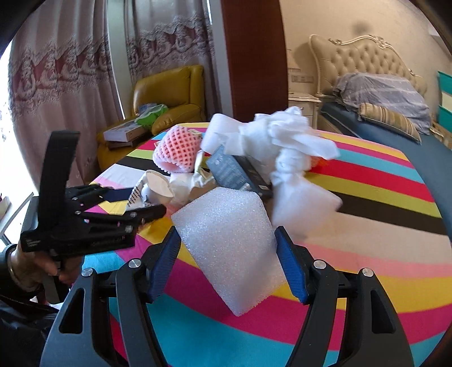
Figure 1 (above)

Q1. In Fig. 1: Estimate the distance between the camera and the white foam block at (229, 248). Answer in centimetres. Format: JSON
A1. {"result_cm": 10.7}

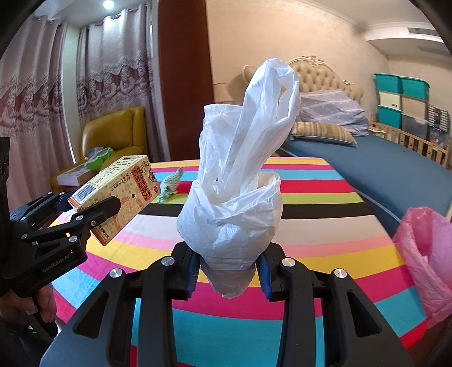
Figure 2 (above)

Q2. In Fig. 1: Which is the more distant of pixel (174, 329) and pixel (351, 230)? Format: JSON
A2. {"result": "pixel (351, 230)"}

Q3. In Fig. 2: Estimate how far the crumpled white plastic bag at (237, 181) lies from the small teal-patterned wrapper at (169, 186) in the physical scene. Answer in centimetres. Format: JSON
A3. {"result_cm": 31.7}

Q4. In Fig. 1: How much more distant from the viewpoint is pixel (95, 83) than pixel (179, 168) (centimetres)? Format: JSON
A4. {"result_cm": 84.2}

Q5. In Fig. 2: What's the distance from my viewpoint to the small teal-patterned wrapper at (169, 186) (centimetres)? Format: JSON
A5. {"result_cm": 37.3}

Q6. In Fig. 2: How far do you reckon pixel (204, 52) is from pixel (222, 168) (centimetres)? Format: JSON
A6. {"result_cm": 90.7}

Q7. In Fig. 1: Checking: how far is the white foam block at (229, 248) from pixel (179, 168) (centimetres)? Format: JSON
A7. {"result_cm": 21.3}

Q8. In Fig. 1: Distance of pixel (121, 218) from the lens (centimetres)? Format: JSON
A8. {"result_cm": 14.1}

